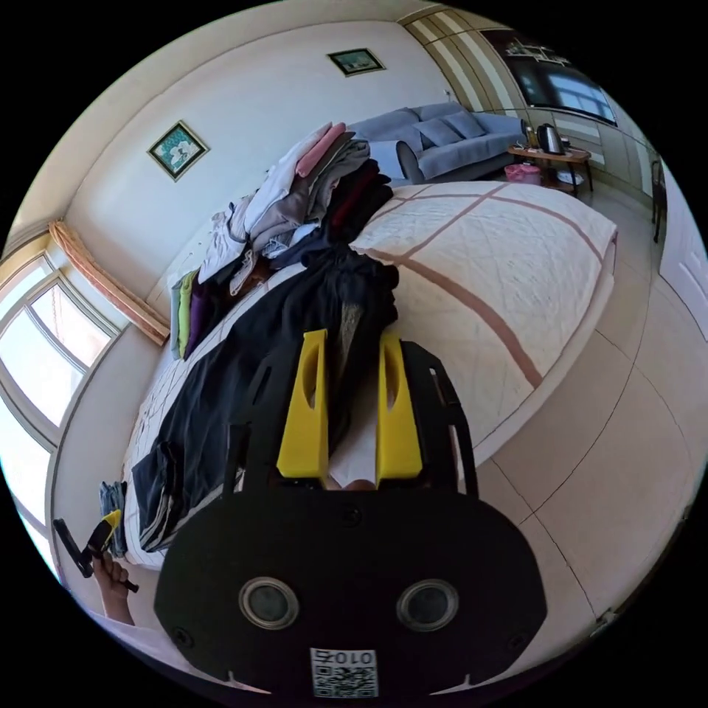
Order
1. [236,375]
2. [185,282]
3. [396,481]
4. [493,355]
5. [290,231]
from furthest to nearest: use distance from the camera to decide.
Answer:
[185,282], [290,231], [236,375], [493,355], [396,481]

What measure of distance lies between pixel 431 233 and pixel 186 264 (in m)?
2.577

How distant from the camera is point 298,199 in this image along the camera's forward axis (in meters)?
0.283

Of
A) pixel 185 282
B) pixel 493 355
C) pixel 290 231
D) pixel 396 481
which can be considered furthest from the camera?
pixel 185 282

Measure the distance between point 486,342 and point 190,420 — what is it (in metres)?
0.377

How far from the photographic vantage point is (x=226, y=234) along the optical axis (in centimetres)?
43.9

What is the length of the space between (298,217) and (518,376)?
15.01 inches

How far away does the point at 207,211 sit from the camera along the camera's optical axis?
1.369 metres

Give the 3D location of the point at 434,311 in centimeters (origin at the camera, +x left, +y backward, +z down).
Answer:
(-6.8, -16.5, -4.2)

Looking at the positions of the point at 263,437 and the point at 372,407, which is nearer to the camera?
the point at 263,437

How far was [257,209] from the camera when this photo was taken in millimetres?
344

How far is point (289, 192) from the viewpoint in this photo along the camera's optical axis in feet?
0.907

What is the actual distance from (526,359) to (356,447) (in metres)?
0.155

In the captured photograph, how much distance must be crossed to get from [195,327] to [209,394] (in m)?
0.491

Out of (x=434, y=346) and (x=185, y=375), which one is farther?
(x=185, y=375)

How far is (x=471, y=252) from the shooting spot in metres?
0.169

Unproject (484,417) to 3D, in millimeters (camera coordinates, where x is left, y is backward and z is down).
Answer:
(-96, -132, 42)

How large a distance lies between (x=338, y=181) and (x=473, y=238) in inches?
11.65

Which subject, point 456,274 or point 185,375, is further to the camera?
point 185,375

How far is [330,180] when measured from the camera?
0.963 feet

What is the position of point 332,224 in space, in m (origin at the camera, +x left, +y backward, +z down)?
(0.041, -0.329, -0.251)

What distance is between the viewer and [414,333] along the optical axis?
0.549ft

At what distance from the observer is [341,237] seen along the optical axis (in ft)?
1.122
